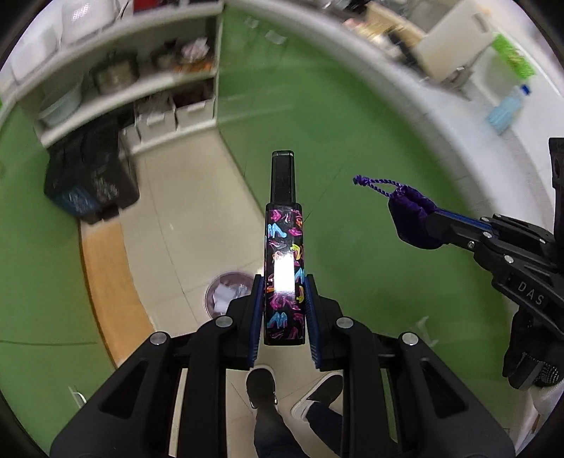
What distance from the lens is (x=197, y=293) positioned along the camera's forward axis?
818mm

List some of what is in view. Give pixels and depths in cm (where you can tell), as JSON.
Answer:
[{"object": "black crate", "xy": [90, 183]}, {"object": "pale tiled floor", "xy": [183, 211], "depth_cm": 93.9}, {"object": "metal pot", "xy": [115, 76]}, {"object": "orange mat", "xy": [109, 285], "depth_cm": 72.7}, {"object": "white countertop", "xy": [405, 70], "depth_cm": 24.0}, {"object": "plastic bottle", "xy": [506, 109]}]

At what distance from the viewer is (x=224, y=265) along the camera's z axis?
88.7 cm

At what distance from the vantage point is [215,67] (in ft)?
2.476

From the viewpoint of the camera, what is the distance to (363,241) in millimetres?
435

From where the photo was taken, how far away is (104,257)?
76.5cm

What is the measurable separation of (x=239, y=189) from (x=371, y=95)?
856 millimetres

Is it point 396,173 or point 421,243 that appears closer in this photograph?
point 421,243

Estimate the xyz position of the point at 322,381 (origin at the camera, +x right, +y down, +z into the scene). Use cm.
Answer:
(17.8, 66.6, 75.7)

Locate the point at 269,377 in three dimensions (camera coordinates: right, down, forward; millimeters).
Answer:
(-45, 586, 702)

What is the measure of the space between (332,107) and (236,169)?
0.811 meters

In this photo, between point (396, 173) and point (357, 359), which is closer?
point (357, 359)

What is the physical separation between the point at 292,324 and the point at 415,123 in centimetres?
27.0

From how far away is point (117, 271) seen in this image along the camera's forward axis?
76.2cm

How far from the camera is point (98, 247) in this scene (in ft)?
2.536

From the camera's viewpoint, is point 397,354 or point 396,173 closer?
point 397,354

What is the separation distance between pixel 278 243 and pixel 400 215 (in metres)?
0.098

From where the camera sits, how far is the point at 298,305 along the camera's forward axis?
103mm
